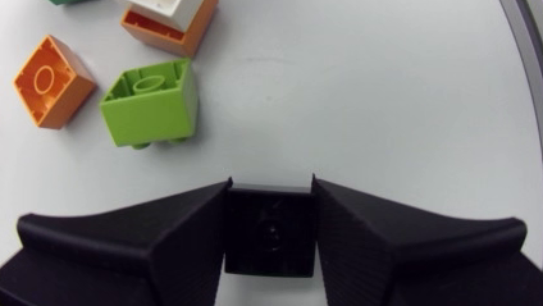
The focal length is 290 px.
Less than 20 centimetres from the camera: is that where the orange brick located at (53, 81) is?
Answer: yes
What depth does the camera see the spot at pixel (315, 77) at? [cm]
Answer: about 12.8 centimetres
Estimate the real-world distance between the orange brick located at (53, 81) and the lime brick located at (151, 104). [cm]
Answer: about 5.9 centimetres
